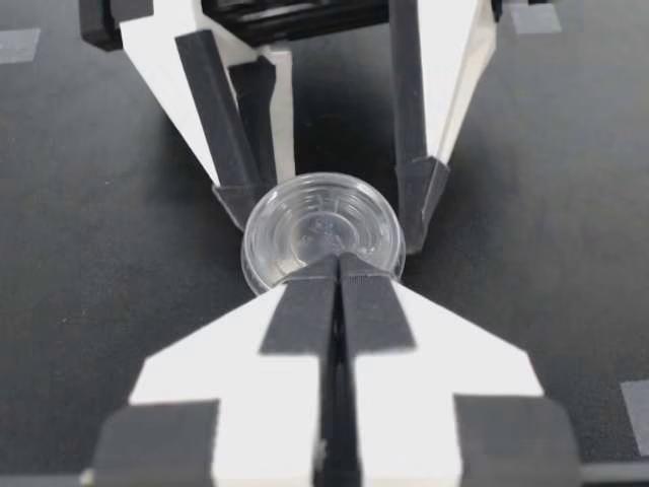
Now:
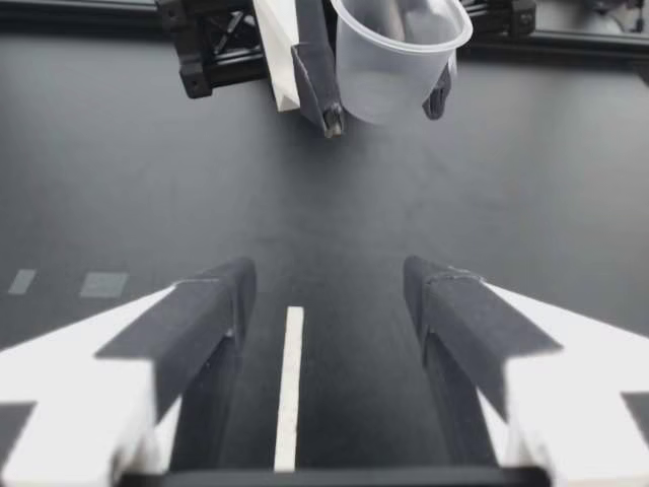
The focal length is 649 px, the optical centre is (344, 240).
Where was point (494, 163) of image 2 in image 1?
out of view
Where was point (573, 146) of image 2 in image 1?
out of view
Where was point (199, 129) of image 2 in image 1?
out of view
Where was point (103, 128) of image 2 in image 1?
out of view
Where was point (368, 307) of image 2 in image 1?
[381, 40]
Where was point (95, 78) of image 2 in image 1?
out of view
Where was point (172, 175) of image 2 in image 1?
out of view
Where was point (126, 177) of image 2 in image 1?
out of view
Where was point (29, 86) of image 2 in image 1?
out of view
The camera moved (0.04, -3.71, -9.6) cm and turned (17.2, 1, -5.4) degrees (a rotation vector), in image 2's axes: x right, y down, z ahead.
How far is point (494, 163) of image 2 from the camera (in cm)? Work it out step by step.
Same point in image 1: out of view, so can't triangulate
Depth ≈ 48.3 cm
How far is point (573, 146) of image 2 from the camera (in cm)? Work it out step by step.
Same point in image 1: out of view, so can't triangulate
Depth ≈ 50.7 cm
